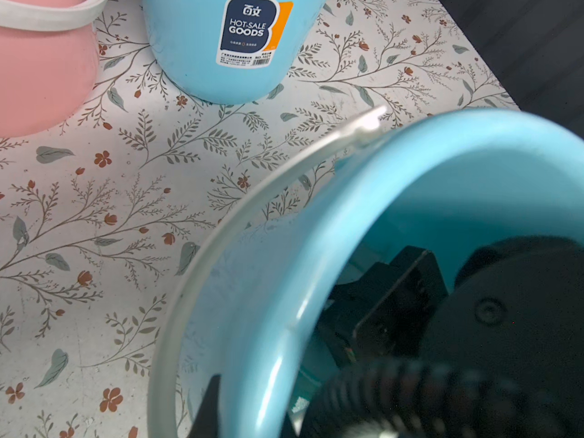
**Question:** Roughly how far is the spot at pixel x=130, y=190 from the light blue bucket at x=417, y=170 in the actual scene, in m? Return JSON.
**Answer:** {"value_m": 0.268}

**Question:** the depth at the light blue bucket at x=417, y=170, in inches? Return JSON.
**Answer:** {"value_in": 3.2}

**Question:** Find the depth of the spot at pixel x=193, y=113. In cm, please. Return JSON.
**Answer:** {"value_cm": 32.7}

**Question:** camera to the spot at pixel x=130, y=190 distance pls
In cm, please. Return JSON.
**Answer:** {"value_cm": 27.3}

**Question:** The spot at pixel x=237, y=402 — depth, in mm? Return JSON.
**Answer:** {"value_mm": 64}

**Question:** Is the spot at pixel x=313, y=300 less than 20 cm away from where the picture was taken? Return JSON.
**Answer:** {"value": true}

